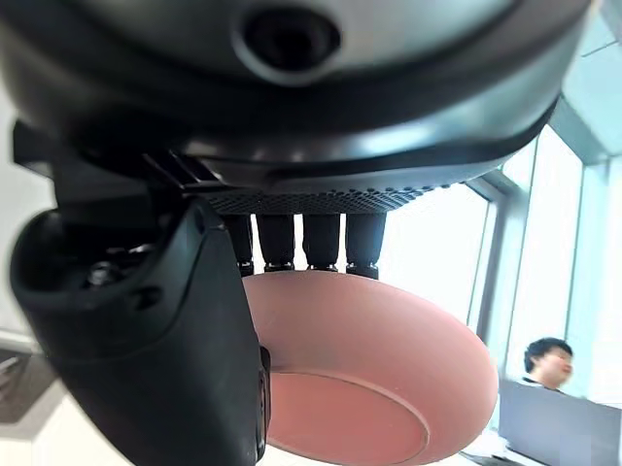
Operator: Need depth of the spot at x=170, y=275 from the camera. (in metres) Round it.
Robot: 0.05 metres
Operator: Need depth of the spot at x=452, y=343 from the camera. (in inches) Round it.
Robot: 4 inches
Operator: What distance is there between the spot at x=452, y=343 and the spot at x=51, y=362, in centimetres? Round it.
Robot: 11 centimetres
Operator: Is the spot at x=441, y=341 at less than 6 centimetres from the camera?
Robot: no
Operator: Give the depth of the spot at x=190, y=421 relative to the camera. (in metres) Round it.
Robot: 0.06 metres
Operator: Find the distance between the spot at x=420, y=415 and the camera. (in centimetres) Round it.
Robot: 10 centimetres
